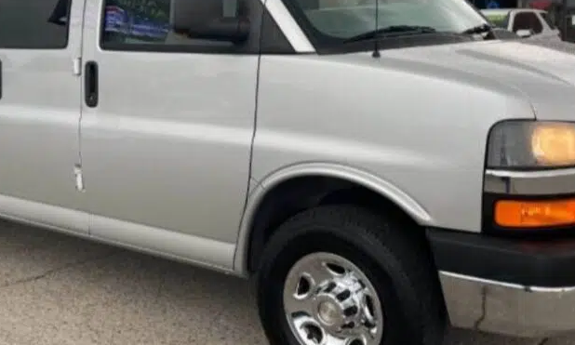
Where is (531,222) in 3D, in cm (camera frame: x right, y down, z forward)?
(81, 17, 274)

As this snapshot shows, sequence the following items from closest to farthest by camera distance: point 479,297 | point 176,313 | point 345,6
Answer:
point 479,297
point 345,6
point 176,313

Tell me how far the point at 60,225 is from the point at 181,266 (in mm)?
1008

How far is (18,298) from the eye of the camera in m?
4.36

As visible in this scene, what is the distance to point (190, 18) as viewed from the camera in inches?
126

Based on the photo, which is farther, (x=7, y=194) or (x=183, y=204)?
(x=7, y=194)

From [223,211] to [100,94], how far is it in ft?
2.90

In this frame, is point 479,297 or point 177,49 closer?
point 479,297

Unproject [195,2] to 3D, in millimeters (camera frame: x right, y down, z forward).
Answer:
(-361, -670, 3185)

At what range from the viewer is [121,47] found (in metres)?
3.71

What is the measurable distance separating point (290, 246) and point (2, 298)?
201cm

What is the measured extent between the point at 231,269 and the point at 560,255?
1404mm

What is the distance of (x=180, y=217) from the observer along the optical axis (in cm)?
361

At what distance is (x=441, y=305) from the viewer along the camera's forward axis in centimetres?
303

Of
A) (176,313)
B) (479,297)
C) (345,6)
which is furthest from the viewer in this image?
(176,313)

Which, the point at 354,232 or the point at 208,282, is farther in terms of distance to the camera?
the point at 208,282

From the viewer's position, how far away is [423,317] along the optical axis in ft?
9.66

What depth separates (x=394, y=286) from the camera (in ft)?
9.62

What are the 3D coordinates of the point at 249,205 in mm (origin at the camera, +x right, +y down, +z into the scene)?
(-156, 138, 3337)

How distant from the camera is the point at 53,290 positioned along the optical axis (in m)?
4.51

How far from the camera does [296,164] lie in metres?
3.16

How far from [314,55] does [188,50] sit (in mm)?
630

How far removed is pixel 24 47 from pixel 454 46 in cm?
216
